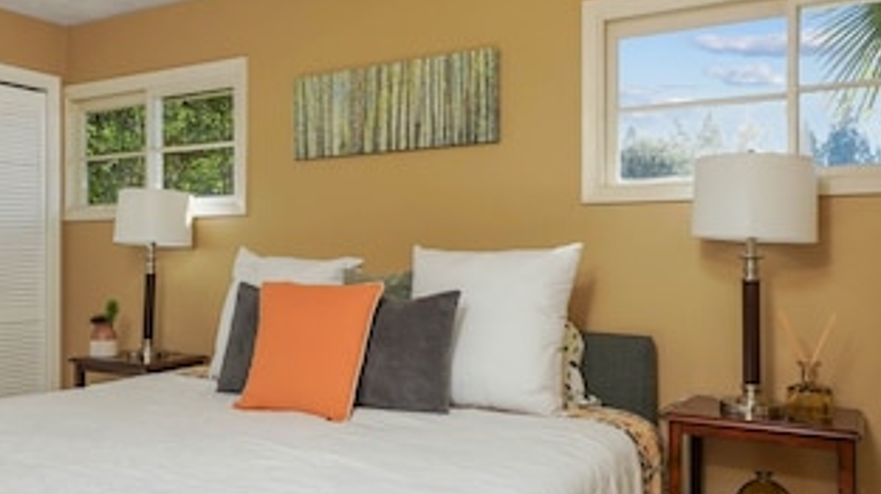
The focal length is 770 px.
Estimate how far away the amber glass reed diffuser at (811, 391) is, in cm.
230.9
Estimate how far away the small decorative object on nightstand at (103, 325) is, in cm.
398.0
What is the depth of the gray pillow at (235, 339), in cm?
274.0
